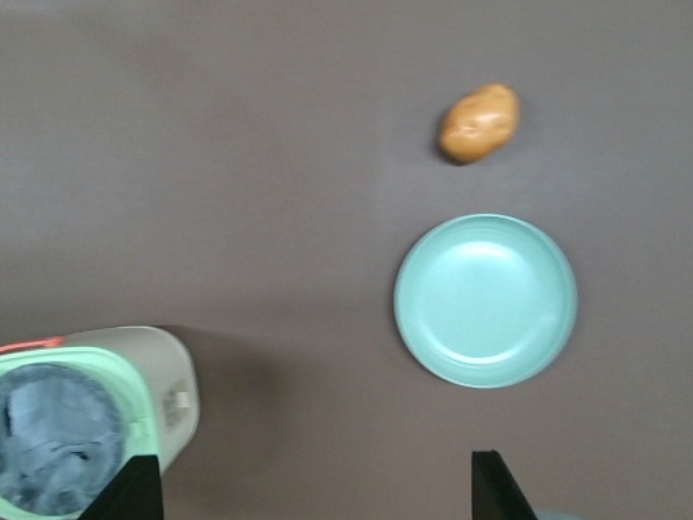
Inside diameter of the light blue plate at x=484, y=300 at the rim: 18.6 centimeters
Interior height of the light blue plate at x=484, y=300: 1.3 centimeters
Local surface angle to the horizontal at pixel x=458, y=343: 2 deg
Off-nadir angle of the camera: 5 deg
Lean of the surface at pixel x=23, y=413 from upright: 88 deg
